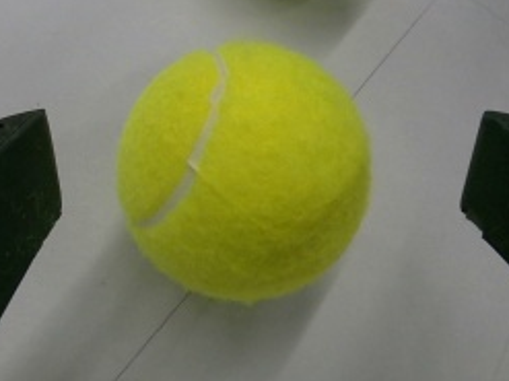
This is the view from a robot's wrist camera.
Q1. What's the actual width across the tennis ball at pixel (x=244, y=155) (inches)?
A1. 2.3

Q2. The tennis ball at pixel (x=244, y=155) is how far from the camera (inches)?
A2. 3.5

